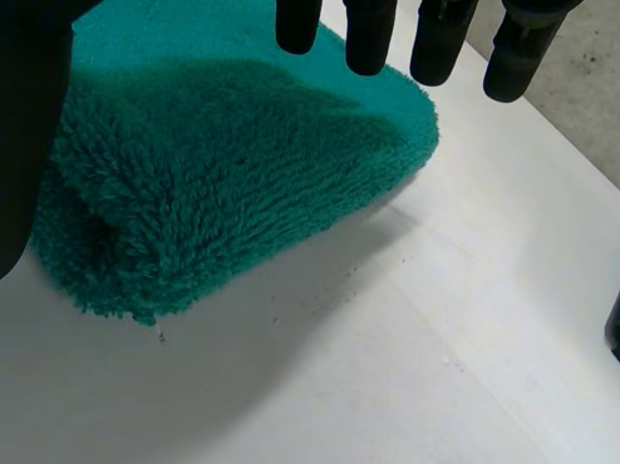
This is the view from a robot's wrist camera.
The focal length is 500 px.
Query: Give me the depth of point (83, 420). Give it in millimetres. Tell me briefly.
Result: Point (83, 420) has a depth from the camera of 113 millimetres.
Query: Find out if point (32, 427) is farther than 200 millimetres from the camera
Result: No
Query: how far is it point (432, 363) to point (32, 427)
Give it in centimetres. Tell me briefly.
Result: The real-world distance between point (432, 363) and point (32, 427) is approximately 13.1 centimetres.
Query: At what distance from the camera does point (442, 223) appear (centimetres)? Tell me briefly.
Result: The camera is separated from point (442, 223) by 25.7 centimetres.
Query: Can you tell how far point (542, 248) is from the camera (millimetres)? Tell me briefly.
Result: In camera coordinates, point (542, 248) has a depth of 315 millimetres.
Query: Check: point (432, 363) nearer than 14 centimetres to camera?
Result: No
